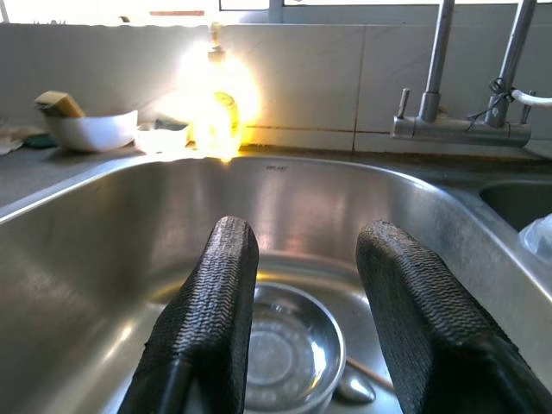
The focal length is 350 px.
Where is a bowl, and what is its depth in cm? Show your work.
Pixel: (90, 134)
Edge pixels: (91, 117), (93, 151)
Size in the image = √((93 - 91)² + (151 - 117)²) = 34 px
Actual size ≈ 5.3 cm
Distance = focal length · actual size / size in the image = 350 · 5.3 / 34 = 54.6 cm
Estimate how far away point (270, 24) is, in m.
0.53
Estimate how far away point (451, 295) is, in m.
0.06
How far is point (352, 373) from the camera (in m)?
0.40
